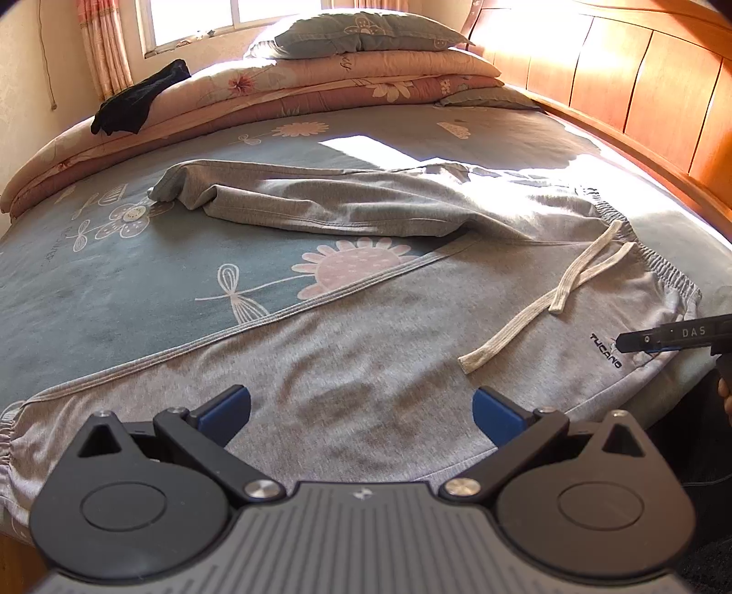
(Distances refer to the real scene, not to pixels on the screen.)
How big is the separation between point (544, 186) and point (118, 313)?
0.688 metres

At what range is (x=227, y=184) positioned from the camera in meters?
0.524

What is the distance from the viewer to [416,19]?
828 millimetres

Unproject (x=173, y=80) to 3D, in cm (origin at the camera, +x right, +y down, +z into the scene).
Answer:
(-62.0, -75.1, 80.3)

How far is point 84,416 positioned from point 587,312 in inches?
21.37

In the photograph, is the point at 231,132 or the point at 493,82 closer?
the point at 231,132

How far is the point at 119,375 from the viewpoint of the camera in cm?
28.1

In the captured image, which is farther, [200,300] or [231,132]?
[231,132]

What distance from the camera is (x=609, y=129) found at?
0.728 meters

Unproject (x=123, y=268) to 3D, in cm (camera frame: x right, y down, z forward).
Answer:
(-35.3, -5.9, 41.2)

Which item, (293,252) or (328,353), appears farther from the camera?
(293,252)

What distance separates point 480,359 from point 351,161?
0.482m

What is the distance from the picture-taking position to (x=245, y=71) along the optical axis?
79.7 centimetres

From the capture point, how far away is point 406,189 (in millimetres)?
511

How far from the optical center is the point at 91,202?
0.616 metres

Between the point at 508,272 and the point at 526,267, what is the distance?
2.6cm

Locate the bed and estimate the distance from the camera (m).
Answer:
[115,283], 0.392 m

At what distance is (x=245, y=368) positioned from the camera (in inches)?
11.53
